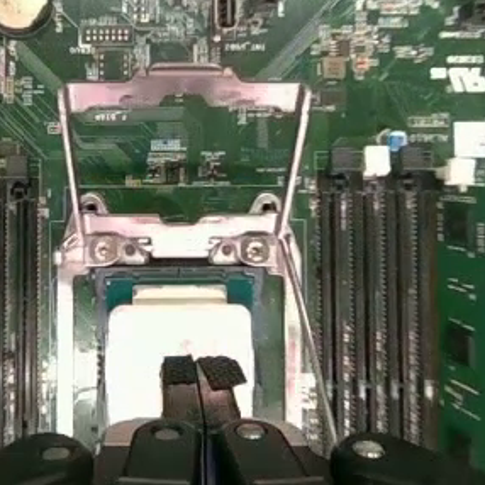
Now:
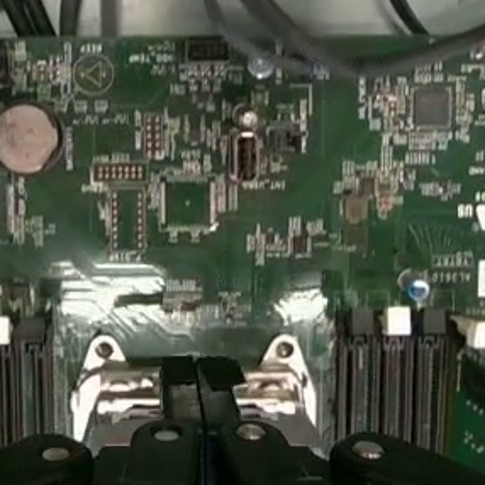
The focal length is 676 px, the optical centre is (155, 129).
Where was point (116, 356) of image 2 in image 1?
[100, 213]
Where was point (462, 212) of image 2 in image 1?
[435, 74]
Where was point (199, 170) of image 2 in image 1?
[182, 32]
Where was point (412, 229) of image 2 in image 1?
[389, 90]
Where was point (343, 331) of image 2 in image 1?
[324, 186]
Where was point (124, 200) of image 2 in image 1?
[110, 61]
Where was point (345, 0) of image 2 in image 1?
out of view
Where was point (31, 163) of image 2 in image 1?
[22, 19]
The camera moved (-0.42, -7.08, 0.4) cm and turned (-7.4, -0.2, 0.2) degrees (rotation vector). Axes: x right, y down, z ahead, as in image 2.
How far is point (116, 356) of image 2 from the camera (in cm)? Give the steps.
Same point in image 1: (100, 213)
Lens distortion: small
With the camera's turn undone = (100, 213) rotated by (7.4, 0.2, -0.2) degrees = (103, 125)
Shift in y = 125 − 356 = -231 px
Pixels from centre = 125 − 129 = -4 px
Depth = (focal length × move down − pixels from centre × move ahead) ÷ shift = (676 × (-7.08) − (-4) × 0.4) ÷ (-231) = (-4786.08 − (-1.6)) ÷ (-231) = -4784.48 ÷ (-231) = 20.7 cm
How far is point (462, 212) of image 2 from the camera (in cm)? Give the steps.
Same point in image 1: (435, 74)
Lens distortion: small
With the camera's turn undone = (435, 74) rotated by (7.4, 0.2, -0.2) degrees = (443, -16)
Shift in y = -16 − 212 = -228 px
Pixels from centre = -16 − 129 = -145 px
Depth = (focal length × move down − pixels from centre × move ahead) ÷ shift = (676 × (-7.08) − (-145) × 0.4) ÷ (-228) = (-4786.08 − (-58)) ÷ (-228) = -4728.08 ÷ (-228) = 20.7 cm
